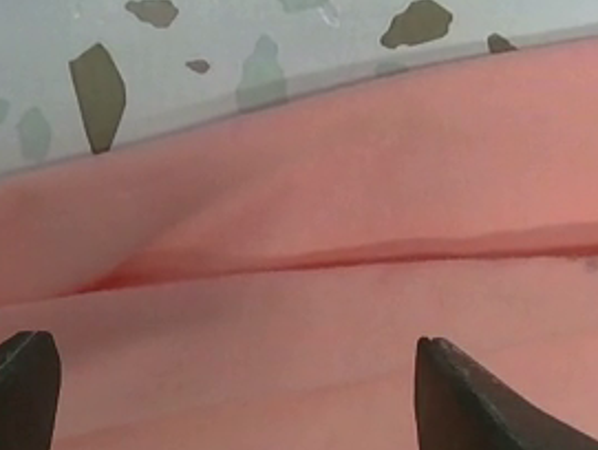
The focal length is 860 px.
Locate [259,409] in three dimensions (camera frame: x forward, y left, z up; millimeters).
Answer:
(221, 10, -47)

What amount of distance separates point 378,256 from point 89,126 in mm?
79

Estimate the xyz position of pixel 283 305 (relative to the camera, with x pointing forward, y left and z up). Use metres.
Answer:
(0.216, 0.004, -0.020)

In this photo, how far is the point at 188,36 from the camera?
19.3 cm

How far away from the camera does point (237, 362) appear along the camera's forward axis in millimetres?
216

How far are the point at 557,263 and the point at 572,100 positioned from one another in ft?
0.147

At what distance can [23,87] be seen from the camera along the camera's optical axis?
184mm

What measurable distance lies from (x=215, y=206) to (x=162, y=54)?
0.038 m

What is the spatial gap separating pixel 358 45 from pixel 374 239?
49 millimetres

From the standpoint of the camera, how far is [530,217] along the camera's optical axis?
0.760ft

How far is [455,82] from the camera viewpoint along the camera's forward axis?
216 millimetres

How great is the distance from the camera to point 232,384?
0.713 ft

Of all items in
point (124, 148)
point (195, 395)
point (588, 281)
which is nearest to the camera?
point (124, 148)

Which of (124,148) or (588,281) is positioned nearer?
(124,148)

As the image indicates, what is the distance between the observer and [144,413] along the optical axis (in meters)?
0.212

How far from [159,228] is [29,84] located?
0.044 m

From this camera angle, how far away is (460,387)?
114 mm

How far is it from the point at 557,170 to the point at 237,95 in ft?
0.297

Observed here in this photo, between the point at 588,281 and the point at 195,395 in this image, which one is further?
the point at 588,281

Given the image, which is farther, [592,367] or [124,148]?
[592,367]

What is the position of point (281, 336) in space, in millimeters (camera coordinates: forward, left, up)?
(218, 5, -28)

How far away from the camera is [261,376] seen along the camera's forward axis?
0.719ft

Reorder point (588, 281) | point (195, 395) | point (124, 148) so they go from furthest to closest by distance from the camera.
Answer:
point (588, 281) → point (195, 395) → point (124, 148)
